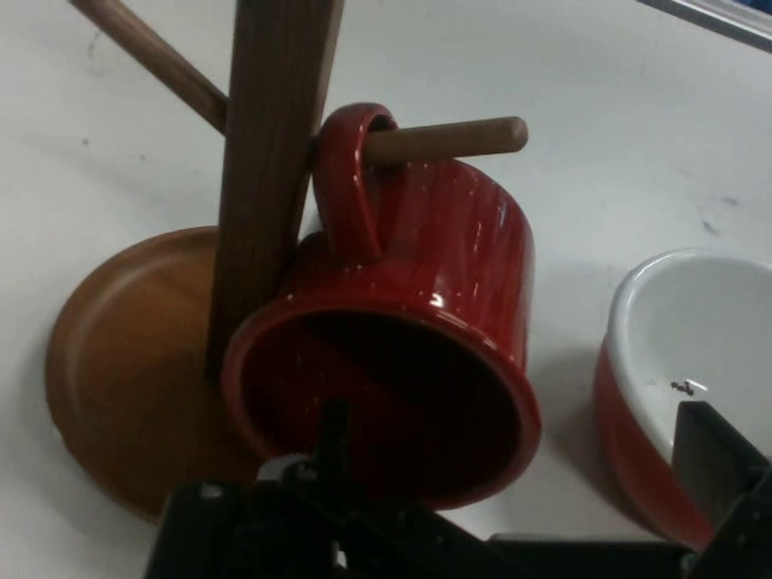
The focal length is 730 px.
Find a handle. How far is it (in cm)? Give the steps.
Position in the image: (346, 216)
Opposite edges: (341, 261), (359, 104)
Apparent span = √((359 − 341)² + (261 − 104)²) = 158 px
Real span ≈ 4.9 cm
Depth = focal length × real span / apparent span = 730 × 4.9 / 158 = 22.6 cm
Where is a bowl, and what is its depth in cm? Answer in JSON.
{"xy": [690, 319], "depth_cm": 38.2}
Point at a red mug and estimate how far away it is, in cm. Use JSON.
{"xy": [398, 316], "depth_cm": 21.3}
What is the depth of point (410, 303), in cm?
21.1
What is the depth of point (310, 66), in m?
0.193
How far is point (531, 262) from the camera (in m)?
0.273
